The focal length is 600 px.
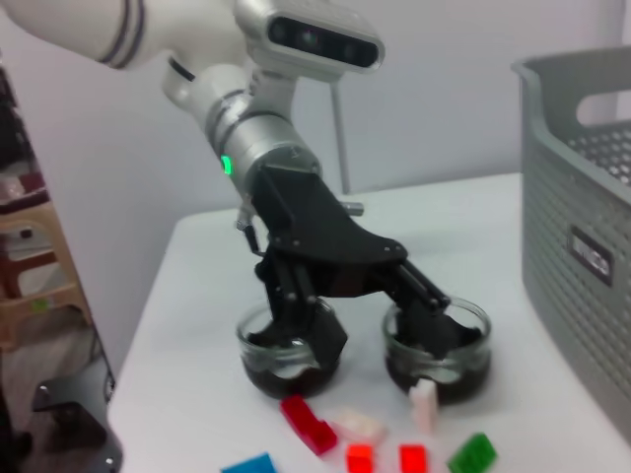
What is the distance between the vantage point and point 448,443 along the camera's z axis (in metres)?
0.38

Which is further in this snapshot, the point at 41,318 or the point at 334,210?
the point at 41,318

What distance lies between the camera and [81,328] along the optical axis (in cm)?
197.9

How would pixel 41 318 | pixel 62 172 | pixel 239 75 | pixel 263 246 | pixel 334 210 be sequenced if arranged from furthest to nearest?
1. pixel 41 318
2. pixel 62 172
3. pixel 263 246
4. pixel 239 75
5. pixel 334 210

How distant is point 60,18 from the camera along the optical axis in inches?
15.11

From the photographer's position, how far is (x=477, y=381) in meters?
0.40

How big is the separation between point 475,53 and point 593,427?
0.50m

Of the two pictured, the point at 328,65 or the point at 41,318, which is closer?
the point at 328,65

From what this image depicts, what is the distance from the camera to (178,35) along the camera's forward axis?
1.407 ft

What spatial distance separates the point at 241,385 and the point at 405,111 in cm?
44.4

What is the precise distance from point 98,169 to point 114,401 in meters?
0.41

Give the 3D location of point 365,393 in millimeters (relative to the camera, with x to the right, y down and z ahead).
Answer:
(31, 111, 429)

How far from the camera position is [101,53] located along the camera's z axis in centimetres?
41.0

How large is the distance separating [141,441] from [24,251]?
7.407 feet

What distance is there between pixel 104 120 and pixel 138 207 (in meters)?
0.12

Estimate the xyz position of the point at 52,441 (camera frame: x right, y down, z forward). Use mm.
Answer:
(-661, 500, 1482)

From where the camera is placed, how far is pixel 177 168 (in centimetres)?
77.9

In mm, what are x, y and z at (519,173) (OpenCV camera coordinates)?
(256, -84, 778)

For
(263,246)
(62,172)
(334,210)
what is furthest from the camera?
(62,172)

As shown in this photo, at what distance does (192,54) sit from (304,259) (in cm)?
19.5

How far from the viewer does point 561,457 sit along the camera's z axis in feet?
1.18

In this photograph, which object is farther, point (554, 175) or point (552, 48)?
point (552, 48)

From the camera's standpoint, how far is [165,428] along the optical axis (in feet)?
1.38
